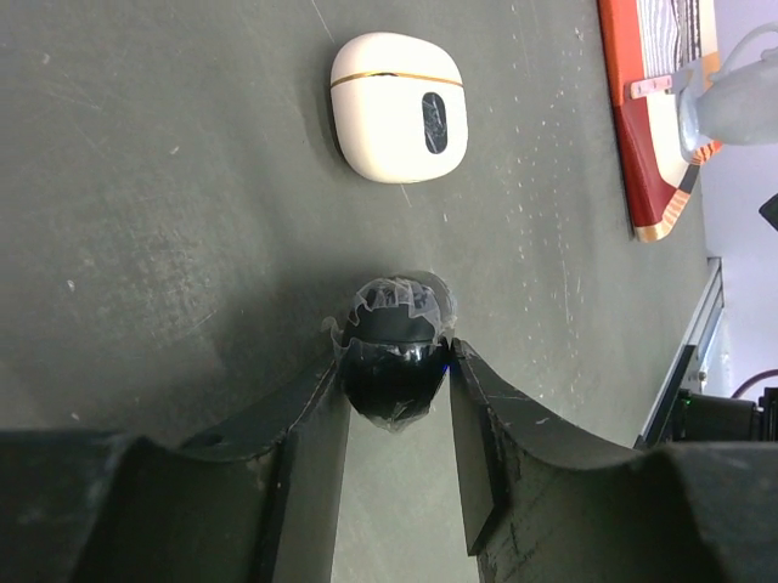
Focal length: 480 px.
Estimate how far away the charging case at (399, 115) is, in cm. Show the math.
Physical span: about 4.4 cm
Edges: (391, 33), (407, 183)
Span in the image = sqrt((407 - 391)^2 + (183 - 33)^2) = 151 px
Depth = focal length * physical span / span in the image = 480 * 4.4 / 151 = 14.0 cm
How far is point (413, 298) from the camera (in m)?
0.130
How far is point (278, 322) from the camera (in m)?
0.137
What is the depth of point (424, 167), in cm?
15.1
